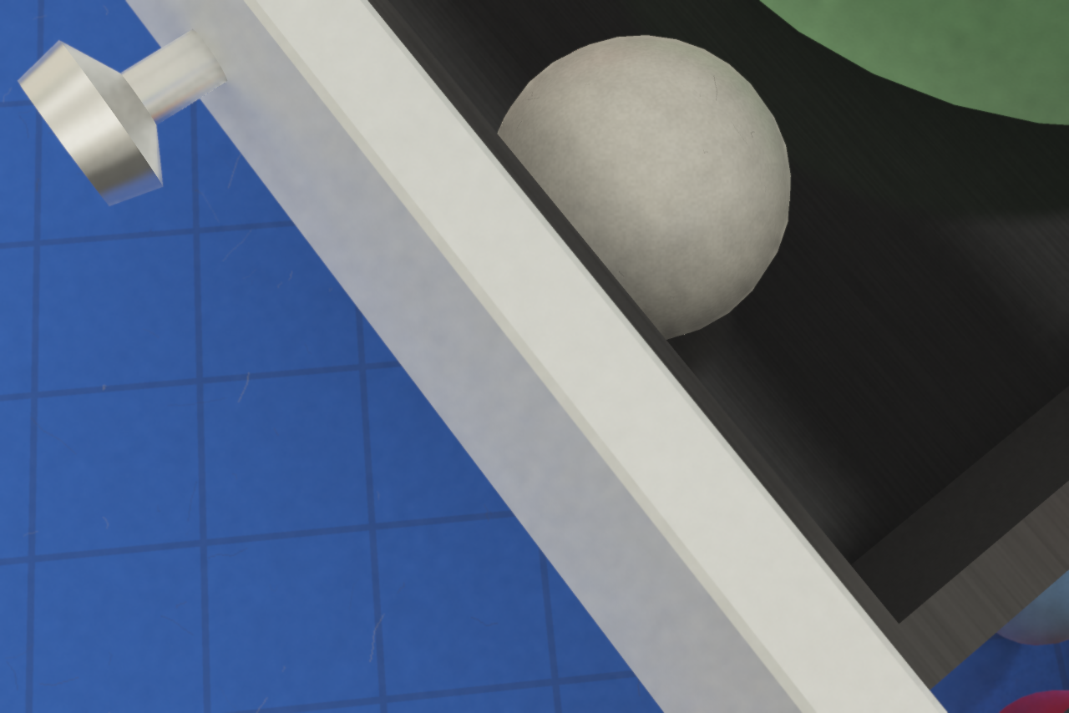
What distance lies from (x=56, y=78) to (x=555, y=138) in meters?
0.079

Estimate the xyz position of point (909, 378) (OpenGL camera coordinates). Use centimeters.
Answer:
(7.8, -0.5, -24.1)

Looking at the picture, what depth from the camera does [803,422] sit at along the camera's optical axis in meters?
0.238

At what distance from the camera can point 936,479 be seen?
236 millimetres

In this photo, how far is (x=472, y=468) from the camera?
0.367 m

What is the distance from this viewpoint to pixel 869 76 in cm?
26.1

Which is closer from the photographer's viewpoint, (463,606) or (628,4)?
(628,4)

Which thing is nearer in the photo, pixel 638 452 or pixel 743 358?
pixel 638 452

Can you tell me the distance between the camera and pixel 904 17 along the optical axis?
0.823 ft

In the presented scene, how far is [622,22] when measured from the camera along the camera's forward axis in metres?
0.262

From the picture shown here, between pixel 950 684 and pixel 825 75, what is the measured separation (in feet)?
0.646

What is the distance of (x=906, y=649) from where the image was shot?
14.1 centimetres

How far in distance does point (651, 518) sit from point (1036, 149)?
17.6cm

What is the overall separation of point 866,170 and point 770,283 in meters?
0.035

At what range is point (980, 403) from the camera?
0.241m

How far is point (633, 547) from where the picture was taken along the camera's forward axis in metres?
0.143

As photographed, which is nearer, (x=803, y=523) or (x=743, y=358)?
(x=803, y=523)

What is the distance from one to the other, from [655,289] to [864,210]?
0.075 meters

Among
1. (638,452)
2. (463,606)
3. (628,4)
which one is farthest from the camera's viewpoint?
(463,606)

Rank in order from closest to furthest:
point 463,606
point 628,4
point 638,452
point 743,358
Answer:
point 638,452
point 743,358
point 628,4
point 463,606

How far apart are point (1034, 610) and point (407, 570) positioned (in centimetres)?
18.1

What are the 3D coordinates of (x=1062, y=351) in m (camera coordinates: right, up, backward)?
(0.110, 0.001, -0.244)

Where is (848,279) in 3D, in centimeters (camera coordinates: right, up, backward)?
(6.6, 1.6, -24.7)
